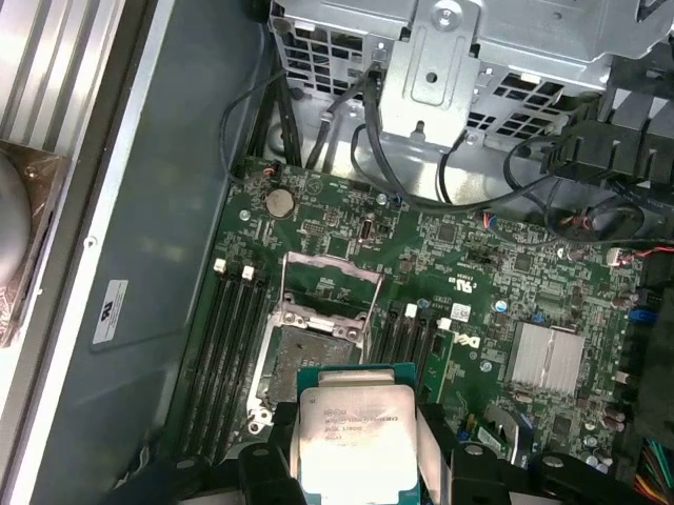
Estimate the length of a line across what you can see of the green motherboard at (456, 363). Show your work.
Real size ≈ 30.3 cm
Endpoints: (198, 300), (612, 401)
Size in pixels = √((612 − 198)² + (401 − 300)²) = 426 px
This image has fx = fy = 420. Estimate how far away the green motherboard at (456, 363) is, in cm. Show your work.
Distance = focal length × real size / size in pixels = 420 × 30.3 / 426 = 29.9 cm
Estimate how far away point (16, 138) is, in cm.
34.4
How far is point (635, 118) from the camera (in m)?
0.229
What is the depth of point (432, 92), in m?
0.227
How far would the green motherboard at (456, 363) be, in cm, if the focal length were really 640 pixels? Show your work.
Distance = focal length × real size / size in pixels = 640 × 30.3 / 426 = 45.5 cm
